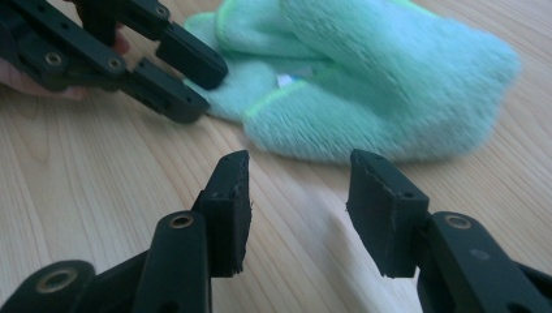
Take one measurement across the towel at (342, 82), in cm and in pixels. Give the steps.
Actual span ~ 14.6 cm
Edge pixels: (224, 82), (512, 82)
Span in pixels = 512 - 224 = 288 px
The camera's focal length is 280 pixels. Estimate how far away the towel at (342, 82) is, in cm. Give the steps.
Distance from the camera = focal length * actual span / span in pixels = 280 * 14.6 / 288 = 14.2 cm
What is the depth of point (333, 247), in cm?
12.8
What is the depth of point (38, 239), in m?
0.144
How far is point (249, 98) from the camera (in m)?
0.162
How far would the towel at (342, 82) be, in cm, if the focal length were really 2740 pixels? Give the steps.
Distance from the camera = focal length * actual span / span in pixels = 2740 * 14.6 / 288 = 138.9 cm
